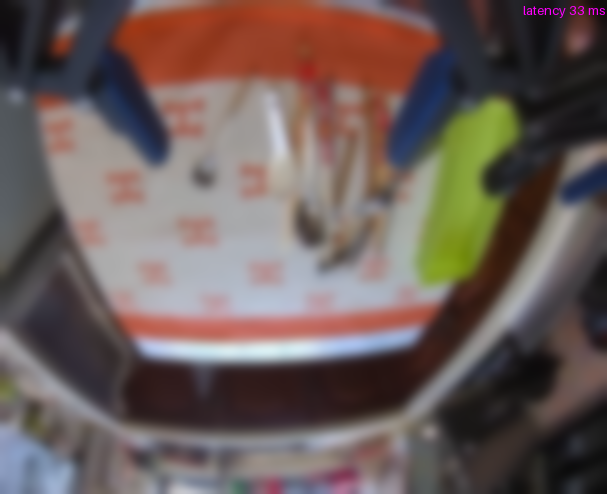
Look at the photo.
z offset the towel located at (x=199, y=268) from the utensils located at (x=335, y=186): 5.2 centimetres
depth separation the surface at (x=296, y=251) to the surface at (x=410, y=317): 16.5 centimetres
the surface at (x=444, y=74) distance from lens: 6.3 centimetres
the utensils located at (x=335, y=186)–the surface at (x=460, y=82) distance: 27.6 centimetres
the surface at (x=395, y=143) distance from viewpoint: 10.7 centimetres
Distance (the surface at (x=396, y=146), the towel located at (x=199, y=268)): 35.3 centimetres
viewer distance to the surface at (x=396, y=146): 10.6 centimetres
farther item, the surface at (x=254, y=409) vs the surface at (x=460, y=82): the surface at (x=254, y=409)
